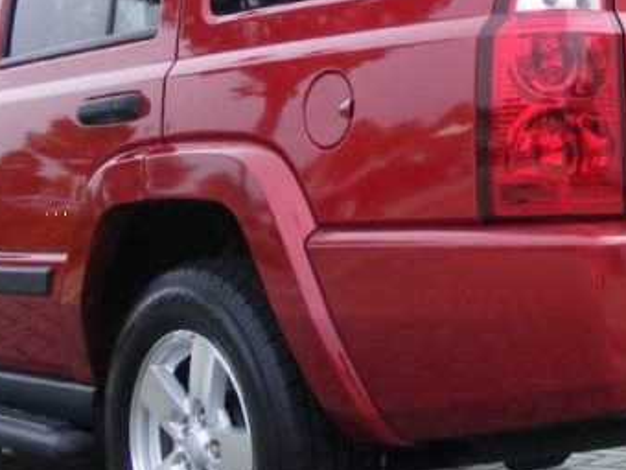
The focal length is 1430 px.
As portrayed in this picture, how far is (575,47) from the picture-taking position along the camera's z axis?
2.71 m

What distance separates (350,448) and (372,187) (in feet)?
2.00

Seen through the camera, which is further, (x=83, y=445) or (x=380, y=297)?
(x=83, y=445)

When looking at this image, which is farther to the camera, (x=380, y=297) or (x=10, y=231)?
(x=10, y=231)

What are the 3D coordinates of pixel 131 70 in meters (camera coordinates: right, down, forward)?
(-0.47, -0.43, 3.74)

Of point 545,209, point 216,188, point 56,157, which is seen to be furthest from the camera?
point 56,157

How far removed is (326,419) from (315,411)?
3 centimetres

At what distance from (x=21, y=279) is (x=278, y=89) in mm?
1233

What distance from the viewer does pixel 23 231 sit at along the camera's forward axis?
4107 millimetres

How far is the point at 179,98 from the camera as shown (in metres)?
3.50

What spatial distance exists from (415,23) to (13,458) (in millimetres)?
3401

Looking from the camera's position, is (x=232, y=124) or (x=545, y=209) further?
(x=232, y=124)

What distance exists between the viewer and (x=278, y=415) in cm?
313

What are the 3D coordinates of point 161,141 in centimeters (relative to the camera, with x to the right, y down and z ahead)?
(-37, -23, 355)

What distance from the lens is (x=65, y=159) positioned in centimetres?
392

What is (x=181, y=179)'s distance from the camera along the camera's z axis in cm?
340

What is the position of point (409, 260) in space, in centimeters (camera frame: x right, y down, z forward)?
(19, 5, 284)

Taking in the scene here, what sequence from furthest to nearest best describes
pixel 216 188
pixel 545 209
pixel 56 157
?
pixel 56 157 → pixel 216 188 → pixel 545 209

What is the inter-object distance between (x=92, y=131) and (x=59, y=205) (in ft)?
0.81

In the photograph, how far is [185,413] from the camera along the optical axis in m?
3.51

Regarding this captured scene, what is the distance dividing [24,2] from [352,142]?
6.06ft

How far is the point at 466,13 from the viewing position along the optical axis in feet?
9.31

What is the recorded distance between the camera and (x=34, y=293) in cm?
403
